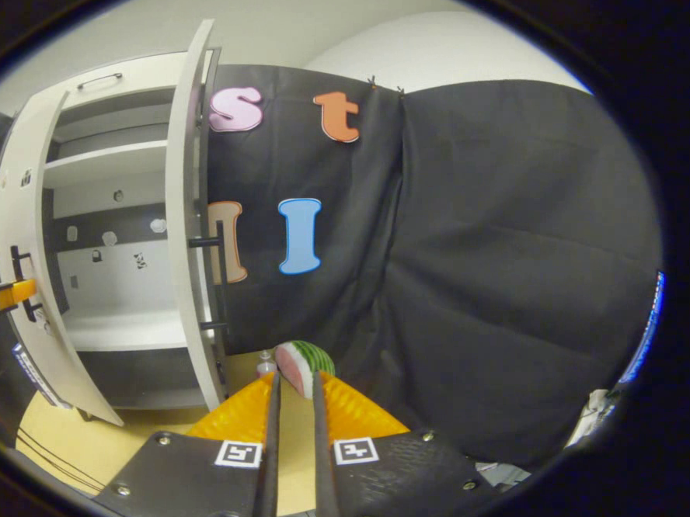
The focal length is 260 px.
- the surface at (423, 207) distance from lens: 65.1 cm
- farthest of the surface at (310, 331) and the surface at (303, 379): The surface at (310, 331)
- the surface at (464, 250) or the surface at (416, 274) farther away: The surface at (416, 274)
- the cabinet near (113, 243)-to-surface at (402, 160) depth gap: 34.5 cm
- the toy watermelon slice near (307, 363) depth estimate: 49.5 cm
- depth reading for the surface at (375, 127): 63.7 cm
